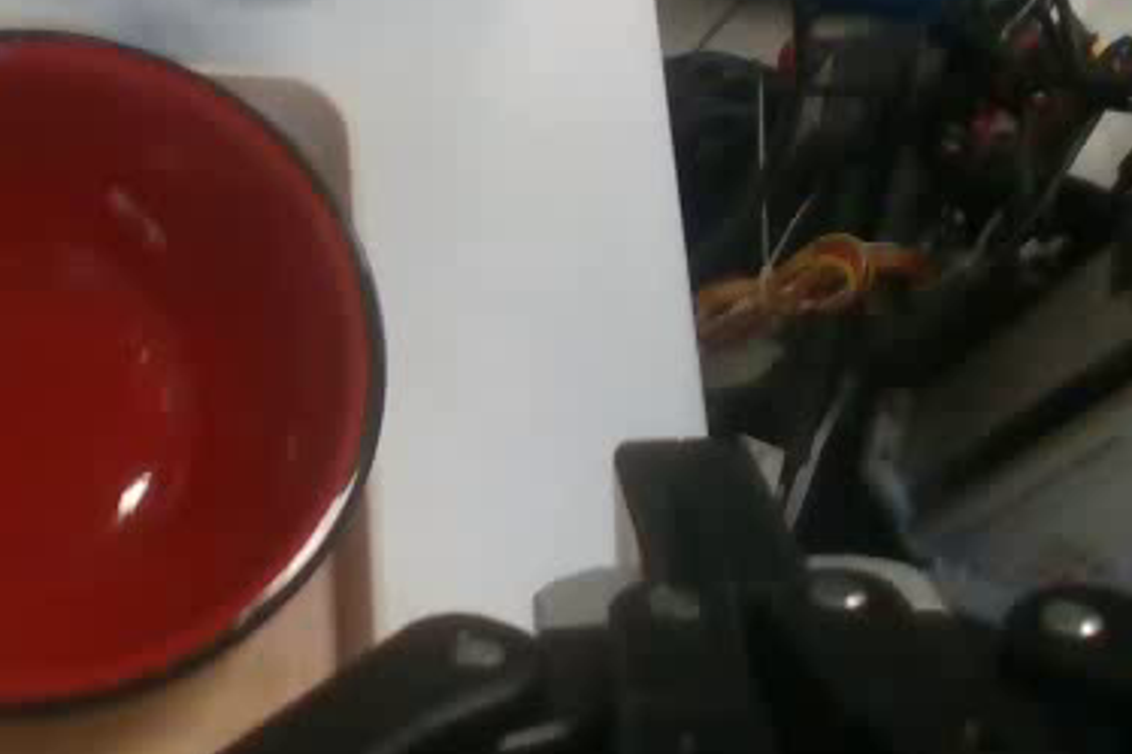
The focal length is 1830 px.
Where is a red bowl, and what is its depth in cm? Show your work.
Pixel: (13, 340)
Endpoints: (13, 34), (13, 704)
Apparent size = 704 − 34 = 670 px
Real size ≈ 15.0 cm
Distance from the camera = focal length × real size ÷ apparent size = 1830 × 15.0 ÷ 670 = 41.0 cm
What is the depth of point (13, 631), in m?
0.406
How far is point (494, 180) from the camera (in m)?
0.509
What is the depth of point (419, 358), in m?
0.481
